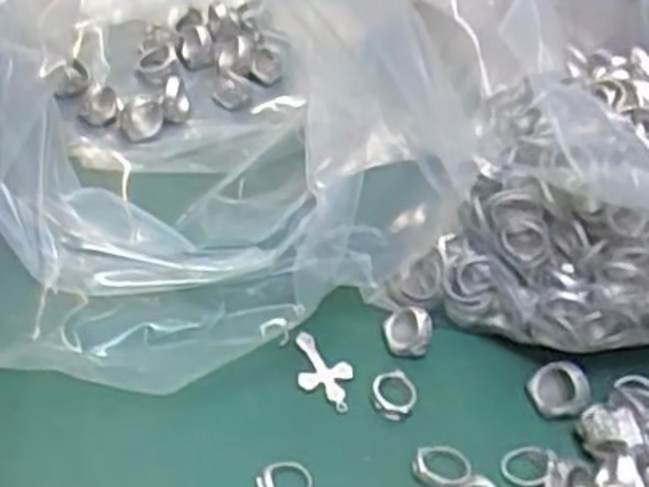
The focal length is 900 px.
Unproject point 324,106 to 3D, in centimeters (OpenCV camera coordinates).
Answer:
(-0.2, -7.9, 52.6)

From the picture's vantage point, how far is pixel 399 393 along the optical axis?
468 mm

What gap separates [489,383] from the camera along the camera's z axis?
497 mm

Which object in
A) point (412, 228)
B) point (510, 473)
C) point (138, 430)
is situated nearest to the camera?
point (138, 430)

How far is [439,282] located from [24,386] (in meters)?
0.219

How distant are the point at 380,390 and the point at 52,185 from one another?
19.8cm

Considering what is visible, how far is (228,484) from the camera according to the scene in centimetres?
41.2

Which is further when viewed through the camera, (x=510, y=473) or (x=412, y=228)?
(x=412, y=228)

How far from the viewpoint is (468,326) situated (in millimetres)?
503

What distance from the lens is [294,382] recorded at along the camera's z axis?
18.11 inches

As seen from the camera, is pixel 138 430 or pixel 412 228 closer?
pixel 138 430

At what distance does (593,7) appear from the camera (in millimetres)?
499

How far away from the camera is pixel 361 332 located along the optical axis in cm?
48.8

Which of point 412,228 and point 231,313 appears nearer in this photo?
point 231,313

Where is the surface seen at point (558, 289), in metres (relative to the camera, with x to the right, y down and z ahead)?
(0.105, 0.021, 0.461)

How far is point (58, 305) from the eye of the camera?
0.446 m

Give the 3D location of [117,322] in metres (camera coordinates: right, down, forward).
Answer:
(-0.106, 0.041, 0.453)

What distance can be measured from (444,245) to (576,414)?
0.101 meters

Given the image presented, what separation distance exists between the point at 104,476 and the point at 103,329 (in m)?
0.083

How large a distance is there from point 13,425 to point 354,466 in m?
0.160

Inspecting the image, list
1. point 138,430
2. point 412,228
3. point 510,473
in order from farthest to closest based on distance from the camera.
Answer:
point 412,228 → point 510,473 → point 138,430

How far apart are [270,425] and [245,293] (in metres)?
0.065

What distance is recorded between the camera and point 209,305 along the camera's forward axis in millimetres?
460
